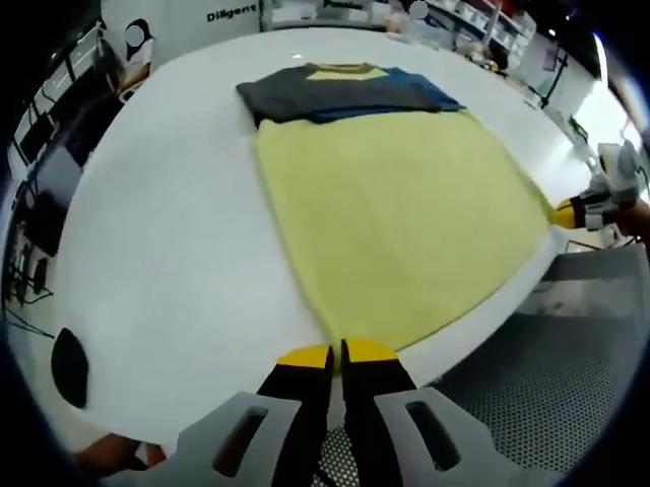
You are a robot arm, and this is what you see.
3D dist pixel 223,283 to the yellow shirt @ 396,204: 143 mm.
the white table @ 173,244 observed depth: 141 mm.
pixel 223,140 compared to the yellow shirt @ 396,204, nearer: The yellow shirt @ 396,204.
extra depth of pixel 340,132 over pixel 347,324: 75 mm.
